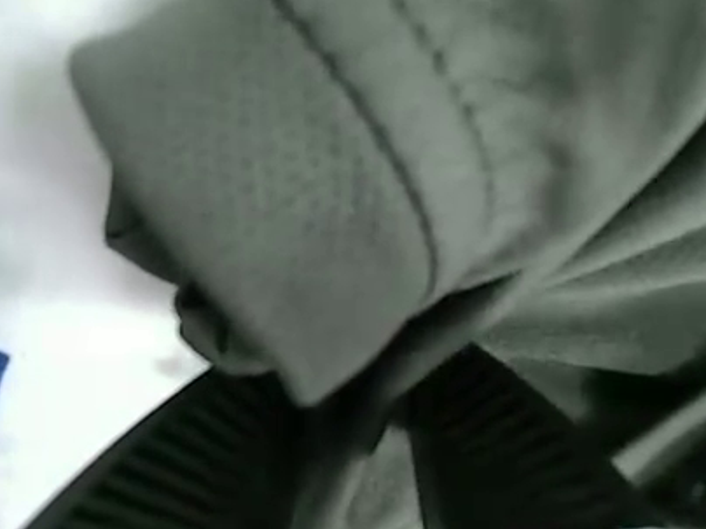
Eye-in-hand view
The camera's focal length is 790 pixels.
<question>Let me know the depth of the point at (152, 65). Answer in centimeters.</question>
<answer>7.5 cm</answer>
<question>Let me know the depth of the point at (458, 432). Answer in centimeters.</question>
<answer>10.1 cm</answer>
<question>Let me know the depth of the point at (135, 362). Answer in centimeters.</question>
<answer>11.1 cm</answer>
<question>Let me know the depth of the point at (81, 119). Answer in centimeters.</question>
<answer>8.5 cm</answer>
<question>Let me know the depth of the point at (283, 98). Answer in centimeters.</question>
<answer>7.6 cm</answer>
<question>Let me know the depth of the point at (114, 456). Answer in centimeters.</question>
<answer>9.6 cm</answer>
